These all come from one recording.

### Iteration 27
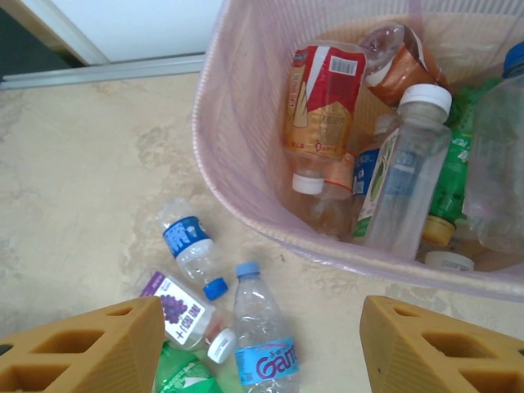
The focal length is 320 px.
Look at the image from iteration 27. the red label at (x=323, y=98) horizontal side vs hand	right
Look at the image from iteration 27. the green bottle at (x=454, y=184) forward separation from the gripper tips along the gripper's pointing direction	177 mm

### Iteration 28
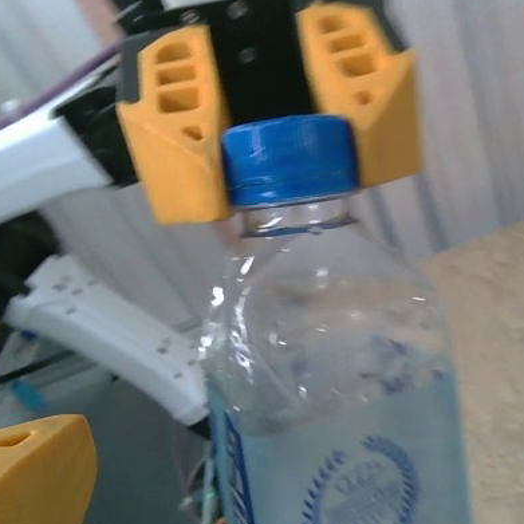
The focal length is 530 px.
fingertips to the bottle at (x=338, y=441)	16 mm

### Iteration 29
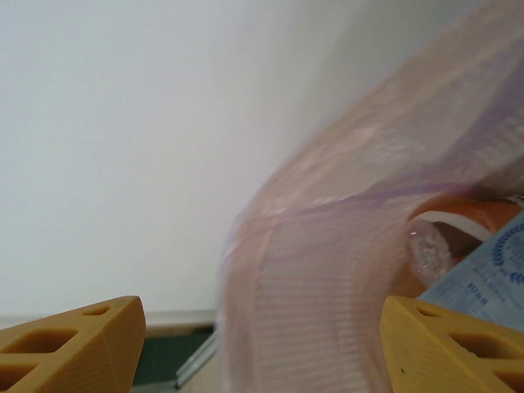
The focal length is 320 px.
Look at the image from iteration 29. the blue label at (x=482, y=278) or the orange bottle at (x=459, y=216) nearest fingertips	the blue label
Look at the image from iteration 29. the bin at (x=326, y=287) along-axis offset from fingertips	106 mm
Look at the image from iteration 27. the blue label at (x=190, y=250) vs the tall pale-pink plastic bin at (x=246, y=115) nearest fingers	the tall pale-pink plastic bin
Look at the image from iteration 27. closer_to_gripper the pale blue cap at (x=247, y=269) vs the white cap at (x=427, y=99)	the white cap
